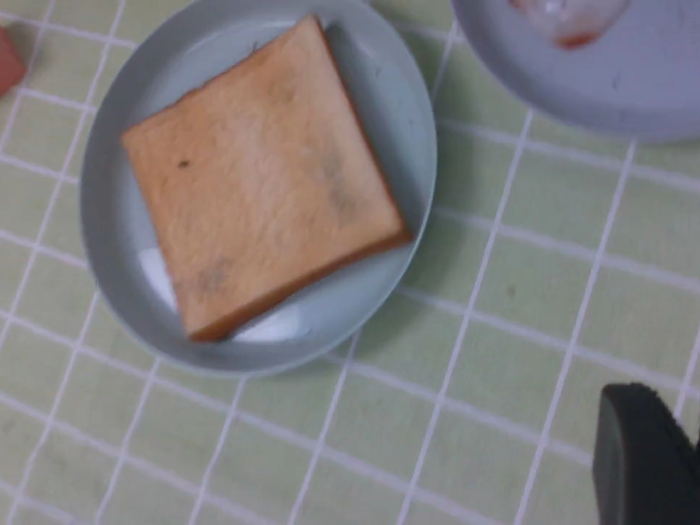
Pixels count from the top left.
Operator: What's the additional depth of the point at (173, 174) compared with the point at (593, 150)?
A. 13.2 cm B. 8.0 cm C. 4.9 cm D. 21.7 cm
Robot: C. 4.9 cm
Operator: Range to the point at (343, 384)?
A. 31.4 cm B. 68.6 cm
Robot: A. 31.4 cm
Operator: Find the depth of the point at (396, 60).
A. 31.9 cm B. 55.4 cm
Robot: A. 31.9 cm
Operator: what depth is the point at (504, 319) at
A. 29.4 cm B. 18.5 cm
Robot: A. 29.4 cm
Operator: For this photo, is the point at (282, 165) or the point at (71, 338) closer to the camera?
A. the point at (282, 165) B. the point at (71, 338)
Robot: A. the point at (282, 165)
